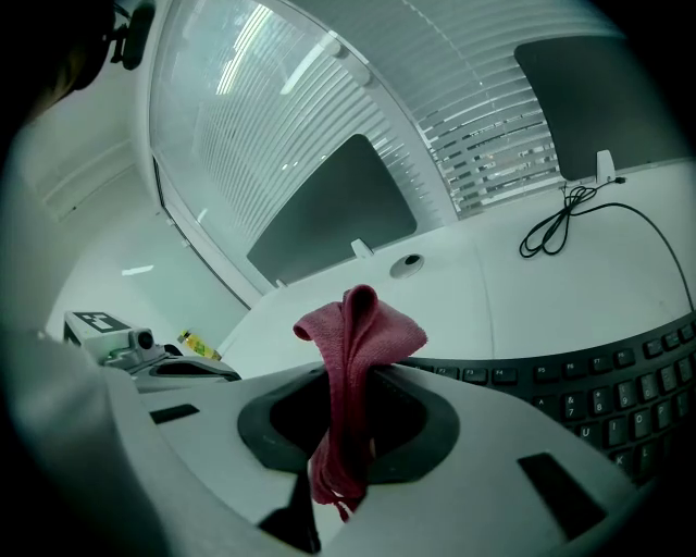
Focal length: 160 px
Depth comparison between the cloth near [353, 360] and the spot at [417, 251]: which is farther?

Looks like the spot at [417, 251].

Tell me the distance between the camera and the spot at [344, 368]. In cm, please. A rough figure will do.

Maybe 9 cm.

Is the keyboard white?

No, the keyboard is black.

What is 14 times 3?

14 times 3 is 42.

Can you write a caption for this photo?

A gripper holds a reddish cloth above a white desk beside a glass partition.

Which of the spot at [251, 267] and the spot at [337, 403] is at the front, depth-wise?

It looks like the spot at [337, 403] is nearer.

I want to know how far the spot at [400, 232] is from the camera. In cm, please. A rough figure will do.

Estimated at 36 cm.

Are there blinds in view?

Yes, there are horizontal blinds behind the glass.

